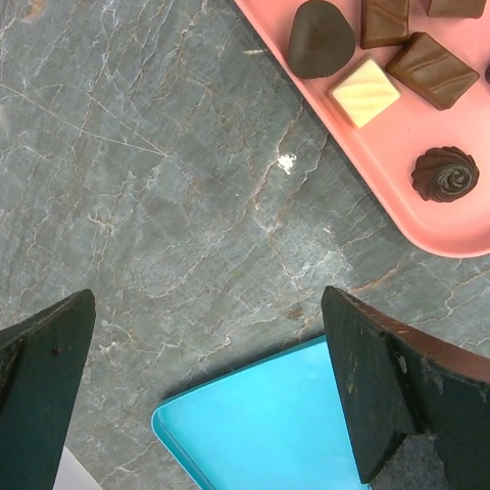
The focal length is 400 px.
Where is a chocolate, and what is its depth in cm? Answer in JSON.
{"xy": [323, 41], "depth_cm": 18.4}
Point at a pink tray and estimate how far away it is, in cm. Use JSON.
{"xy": [484, 125], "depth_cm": 19.4}
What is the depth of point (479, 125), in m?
0.19
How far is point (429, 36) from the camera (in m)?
0.18
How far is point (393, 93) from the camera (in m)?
0.19
